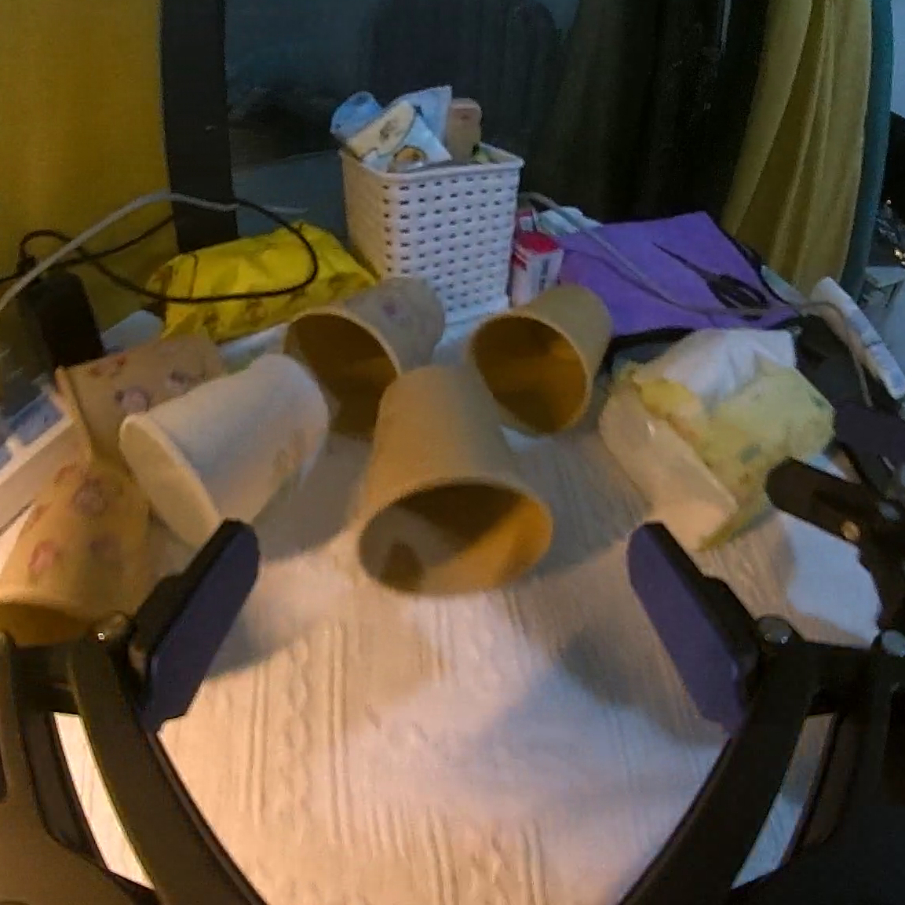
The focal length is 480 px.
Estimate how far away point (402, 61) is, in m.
0.42
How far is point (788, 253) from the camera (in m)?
0.72
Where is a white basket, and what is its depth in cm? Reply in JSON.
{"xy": [440, 224], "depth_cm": 28.3}
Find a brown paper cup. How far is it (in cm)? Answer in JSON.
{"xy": [449, 514], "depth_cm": 21.4}
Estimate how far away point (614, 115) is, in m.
0.79
